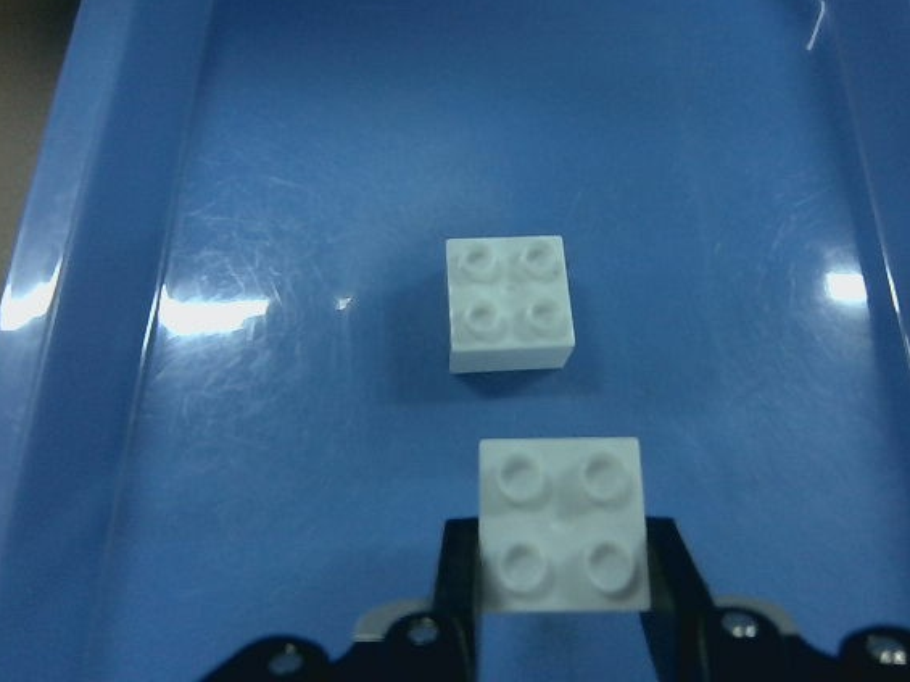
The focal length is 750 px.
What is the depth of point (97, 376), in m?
0.187
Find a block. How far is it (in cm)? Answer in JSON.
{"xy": [562, 536], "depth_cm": 14.2}
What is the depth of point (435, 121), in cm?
23.9
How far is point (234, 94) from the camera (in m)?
0.236
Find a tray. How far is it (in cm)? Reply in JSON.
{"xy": [732, 100], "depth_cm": 25.3}
